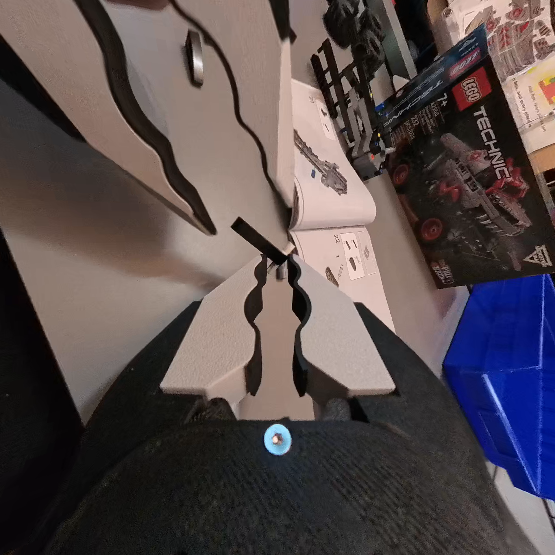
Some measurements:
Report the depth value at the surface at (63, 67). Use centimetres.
7.3 centimetres from the camera.
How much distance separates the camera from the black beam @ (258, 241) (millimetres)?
Close to 135 millimetres.
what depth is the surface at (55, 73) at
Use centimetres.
7.4 centimetres or so.
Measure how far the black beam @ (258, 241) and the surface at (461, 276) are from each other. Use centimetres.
Estimated: 36.5 centimetres.
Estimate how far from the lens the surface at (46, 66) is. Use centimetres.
Looks like 7.2 centimetres.
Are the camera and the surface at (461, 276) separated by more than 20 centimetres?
Yes.
